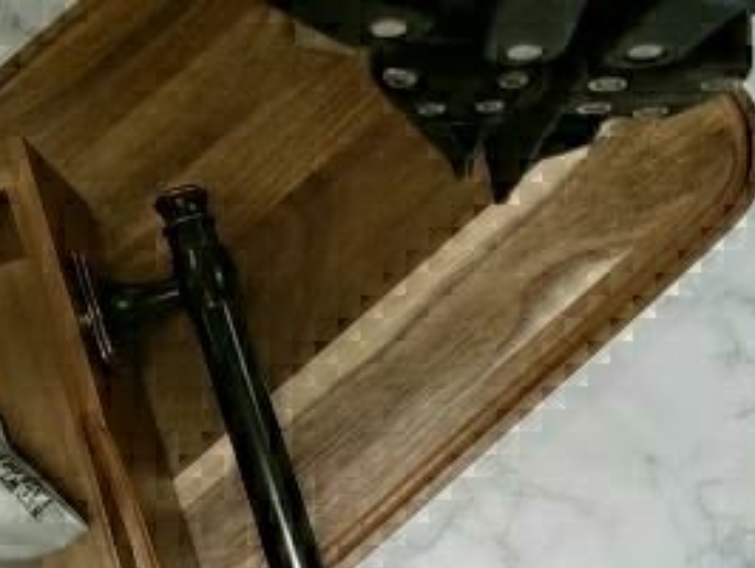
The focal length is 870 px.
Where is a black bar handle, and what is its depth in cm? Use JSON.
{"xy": [205, 268], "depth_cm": 37.2}
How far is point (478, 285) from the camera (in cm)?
43.5
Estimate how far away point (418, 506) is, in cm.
42.6
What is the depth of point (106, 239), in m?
0.44
